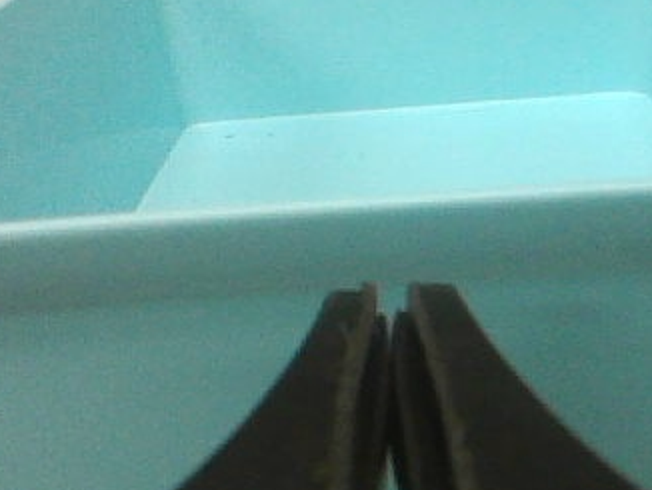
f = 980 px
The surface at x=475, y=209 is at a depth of 14.3 cm.
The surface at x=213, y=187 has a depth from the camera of 39.6 cm.
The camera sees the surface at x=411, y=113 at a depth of 44.5 cm.
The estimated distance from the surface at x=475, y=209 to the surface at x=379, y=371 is 3.9 cm.
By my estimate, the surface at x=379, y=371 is 11.3 cm from the camera.
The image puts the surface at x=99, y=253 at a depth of 15.1 cm.
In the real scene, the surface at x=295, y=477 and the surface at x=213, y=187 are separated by 32.2 cm, point to point.
